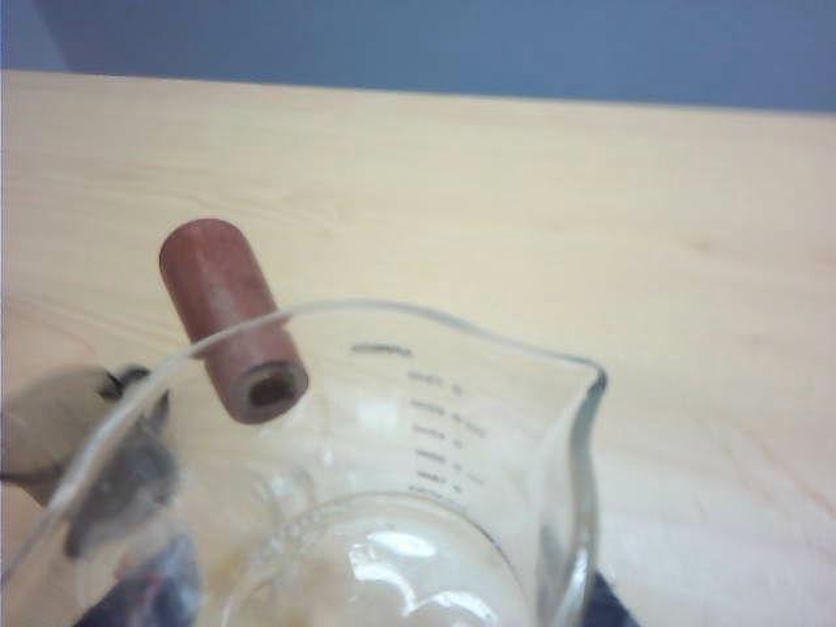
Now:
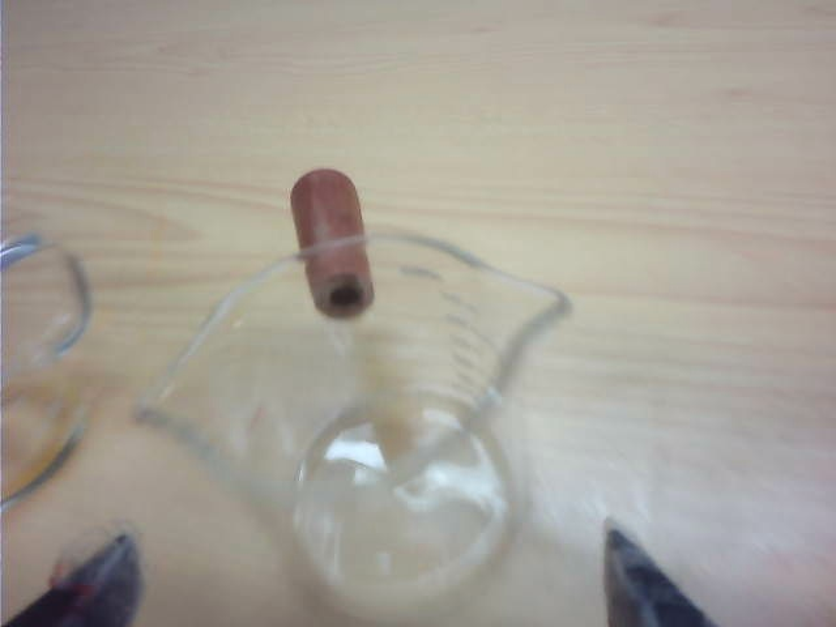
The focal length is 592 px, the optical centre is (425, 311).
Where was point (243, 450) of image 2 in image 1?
out of view
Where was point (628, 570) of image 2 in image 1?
on the gripper
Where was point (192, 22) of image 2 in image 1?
[321, 176]
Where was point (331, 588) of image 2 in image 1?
out of view
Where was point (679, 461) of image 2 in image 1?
out of view
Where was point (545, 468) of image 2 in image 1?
out of view
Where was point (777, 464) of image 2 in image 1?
out of view
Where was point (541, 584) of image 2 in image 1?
out of view
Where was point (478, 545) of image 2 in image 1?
out of view
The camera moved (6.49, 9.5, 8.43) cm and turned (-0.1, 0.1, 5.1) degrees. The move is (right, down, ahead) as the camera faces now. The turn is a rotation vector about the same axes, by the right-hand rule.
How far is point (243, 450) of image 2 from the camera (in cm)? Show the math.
Match in image 1: out of view, so can't triangulate
Estimated depth ≈ 15.6 cm
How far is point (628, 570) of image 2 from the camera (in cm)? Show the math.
Match in image 1: it moves with the camera, so can't triangulate
Estimated depth ≈ 8.4 cm
